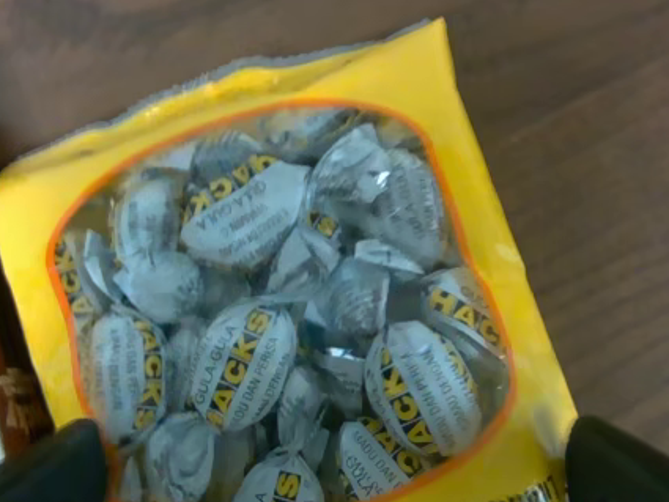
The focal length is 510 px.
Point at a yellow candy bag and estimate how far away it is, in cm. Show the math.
Location: (263, 266)
Edge pixels: (55, 421), (523, 270)
Apparent size = √((523 - 55)² + (421 - 270)²) = 492 px
Physical size ≈ 9.7 cm
Distance = focal length · physical size / apparent size = 510 · 9.7 / 492 = 10.1 cm
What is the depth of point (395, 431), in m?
0.093
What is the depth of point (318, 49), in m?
0.129
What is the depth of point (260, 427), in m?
0.094
